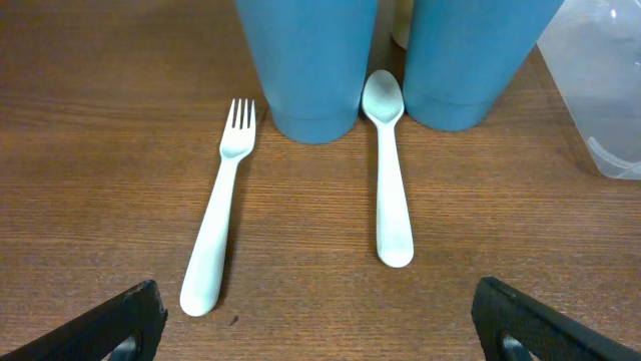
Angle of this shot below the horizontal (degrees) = 58
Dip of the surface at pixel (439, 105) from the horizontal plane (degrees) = 88
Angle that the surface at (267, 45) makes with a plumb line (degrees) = 3
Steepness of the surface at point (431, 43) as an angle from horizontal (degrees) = 87
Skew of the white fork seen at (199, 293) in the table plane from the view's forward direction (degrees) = 8
